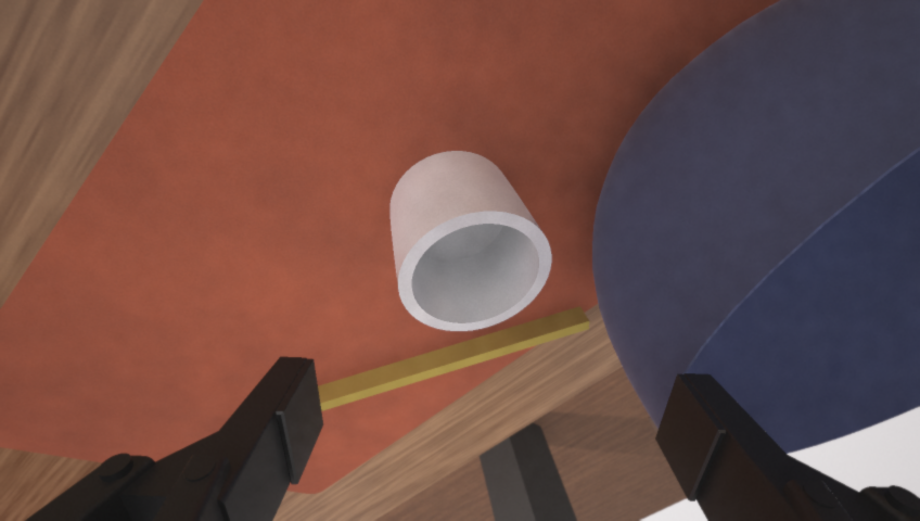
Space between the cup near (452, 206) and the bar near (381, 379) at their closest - 6.8 cm
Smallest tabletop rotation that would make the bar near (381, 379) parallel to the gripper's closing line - 13 deg
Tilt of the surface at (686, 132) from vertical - 13 deg
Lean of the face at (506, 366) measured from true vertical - 89 deg
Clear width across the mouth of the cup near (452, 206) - 4.7 cm
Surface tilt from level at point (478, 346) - 90 deg
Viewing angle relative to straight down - 41 deg
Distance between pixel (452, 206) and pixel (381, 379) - 14.5 cm
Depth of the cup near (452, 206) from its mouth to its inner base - 4.0 cm
